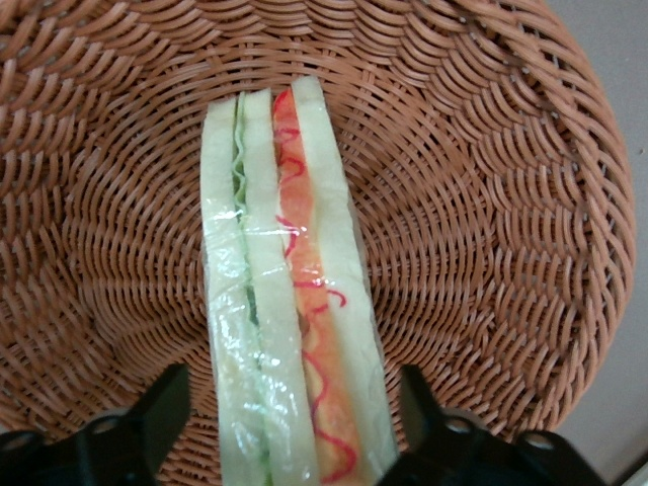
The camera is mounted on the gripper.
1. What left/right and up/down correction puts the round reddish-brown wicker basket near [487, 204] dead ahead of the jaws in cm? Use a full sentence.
The end effector points straight at the round reddish-brown wicker basket near [487, 204] after shifting 9.0 centimetres right and 6.8 centimetres up.
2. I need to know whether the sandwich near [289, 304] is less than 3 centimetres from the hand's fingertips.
no
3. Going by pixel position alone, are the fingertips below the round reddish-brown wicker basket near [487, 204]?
Yes.
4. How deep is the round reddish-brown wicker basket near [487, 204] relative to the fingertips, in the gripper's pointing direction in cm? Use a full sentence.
The fingertips would draw level with the round reddish-brown wicker basket near [487, 204] after a forward move of 3.7 centimetres.
